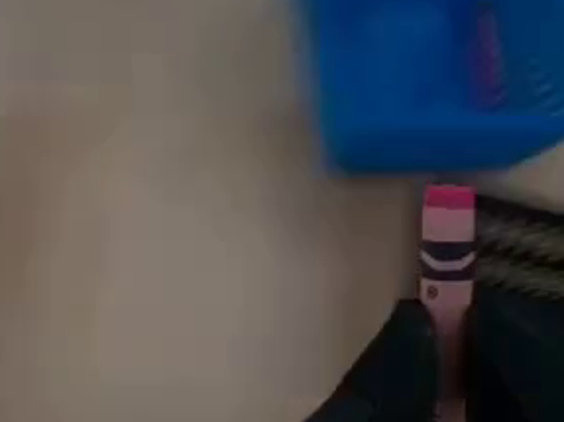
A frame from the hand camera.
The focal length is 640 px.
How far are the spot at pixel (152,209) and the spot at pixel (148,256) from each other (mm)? 18 mm
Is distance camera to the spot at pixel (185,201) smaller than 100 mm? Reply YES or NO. NO
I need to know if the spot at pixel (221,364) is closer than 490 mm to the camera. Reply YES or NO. YES
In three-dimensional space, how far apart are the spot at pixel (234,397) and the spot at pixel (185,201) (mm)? 74 mm
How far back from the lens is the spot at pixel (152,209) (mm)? 243 mm
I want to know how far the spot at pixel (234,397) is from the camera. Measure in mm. 217 mm
